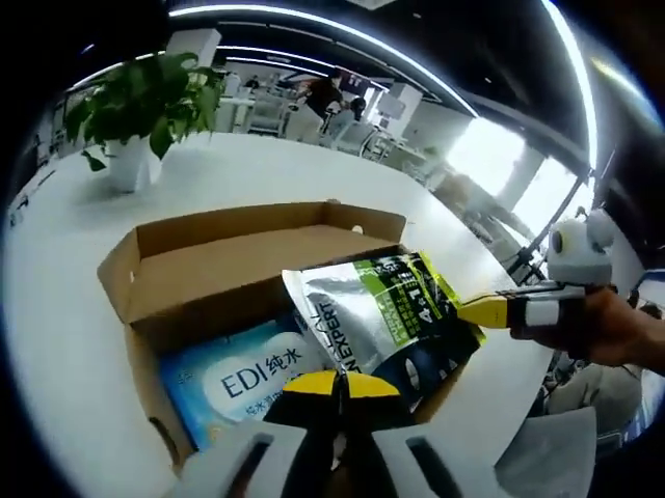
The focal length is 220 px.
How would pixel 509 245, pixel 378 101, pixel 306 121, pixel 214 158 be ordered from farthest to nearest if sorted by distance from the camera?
pixel 378 101
pixel 306 121
pixel 509 245
pixel 214 158

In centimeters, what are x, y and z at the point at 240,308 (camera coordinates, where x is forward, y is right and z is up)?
(15.7, -8.0, -3.0)

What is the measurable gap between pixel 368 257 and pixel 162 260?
0.228 m

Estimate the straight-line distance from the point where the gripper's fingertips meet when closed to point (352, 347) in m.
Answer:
0.010

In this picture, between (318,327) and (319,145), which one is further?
(319,145)

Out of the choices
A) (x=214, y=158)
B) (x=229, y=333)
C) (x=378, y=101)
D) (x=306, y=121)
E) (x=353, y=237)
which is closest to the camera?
(x=229, y=333)

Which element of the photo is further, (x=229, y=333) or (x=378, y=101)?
(x=378, y=101)

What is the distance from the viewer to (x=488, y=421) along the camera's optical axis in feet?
0.694

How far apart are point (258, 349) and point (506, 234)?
7.607ft

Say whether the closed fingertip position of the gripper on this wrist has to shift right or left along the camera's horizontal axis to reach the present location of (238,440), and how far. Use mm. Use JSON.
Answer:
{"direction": "left", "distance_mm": 29}

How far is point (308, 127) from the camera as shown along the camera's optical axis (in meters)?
2.292

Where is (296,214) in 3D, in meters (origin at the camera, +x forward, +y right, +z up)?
(0.324, -0.070, 0.086)

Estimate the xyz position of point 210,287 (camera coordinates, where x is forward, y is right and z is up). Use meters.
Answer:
(0.135, -0.094, -0.013)

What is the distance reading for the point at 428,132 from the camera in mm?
4295

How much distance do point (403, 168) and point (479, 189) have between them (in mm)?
1233

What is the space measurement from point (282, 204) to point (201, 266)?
6.57 inches

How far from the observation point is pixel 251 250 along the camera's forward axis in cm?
21.6

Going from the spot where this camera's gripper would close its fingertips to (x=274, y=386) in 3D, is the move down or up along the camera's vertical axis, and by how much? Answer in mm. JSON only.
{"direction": "down", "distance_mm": 42}

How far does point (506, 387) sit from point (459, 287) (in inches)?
9.58

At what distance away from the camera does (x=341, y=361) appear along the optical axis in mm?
118

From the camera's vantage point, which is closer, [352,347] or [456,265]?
[352,347]

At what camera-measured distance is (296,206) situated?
32.0 cm

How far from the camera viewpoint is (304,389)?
86 millimetres

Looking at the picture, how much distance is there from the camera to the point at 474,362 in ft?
0.954

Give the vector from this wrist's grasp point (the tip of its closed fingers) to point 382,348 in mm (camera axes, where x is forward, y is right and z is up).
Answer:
(11, 29, -1)

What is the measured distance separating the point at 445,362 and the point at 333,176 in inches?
24.00

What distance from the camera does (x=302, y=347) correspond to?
188mm
